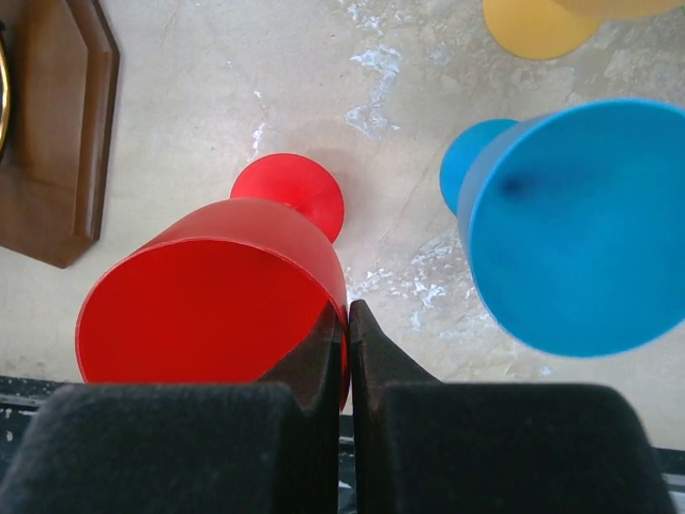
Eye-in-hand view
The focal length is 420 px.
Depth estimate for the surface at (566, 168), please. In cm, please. approx. 20.2 cm
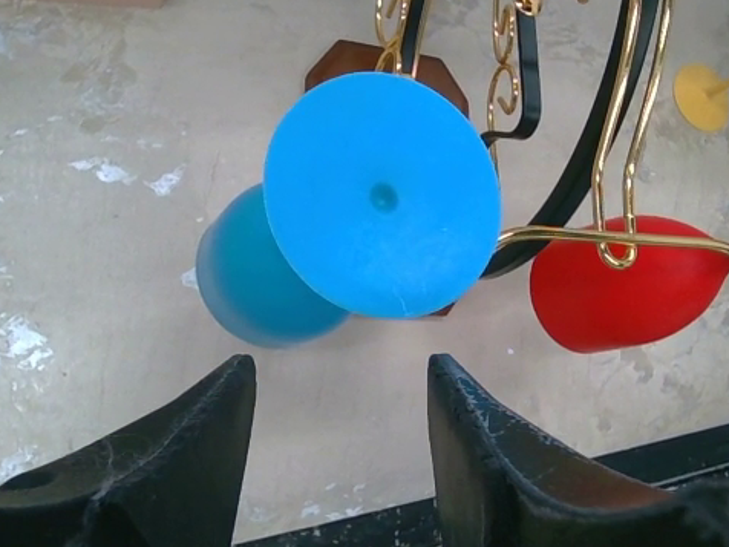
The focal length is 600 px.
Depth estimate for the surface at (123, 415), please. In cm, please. approx. 38.6 cm
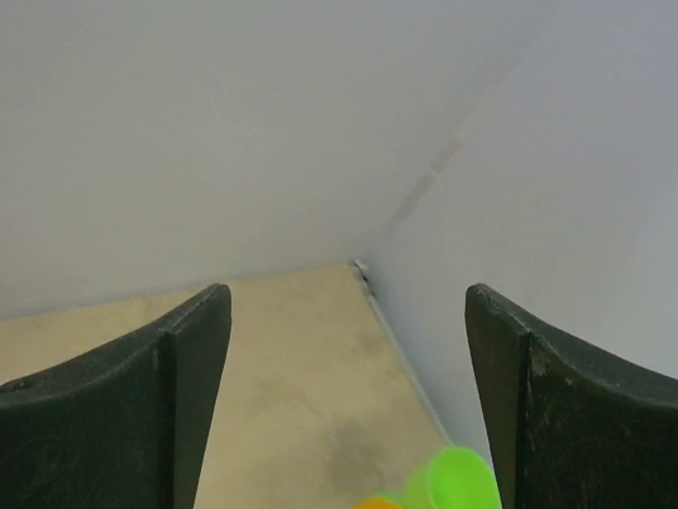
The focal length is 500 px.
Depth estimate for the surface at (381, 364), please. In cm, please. approx. 73.5 cm
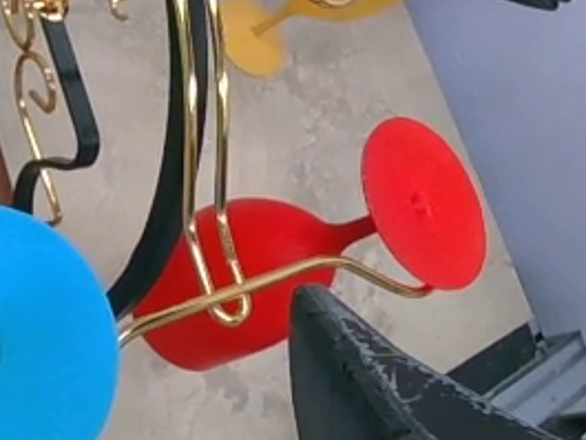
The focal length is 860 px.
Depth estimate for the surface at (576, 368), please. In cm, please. approx. 90.9 cm
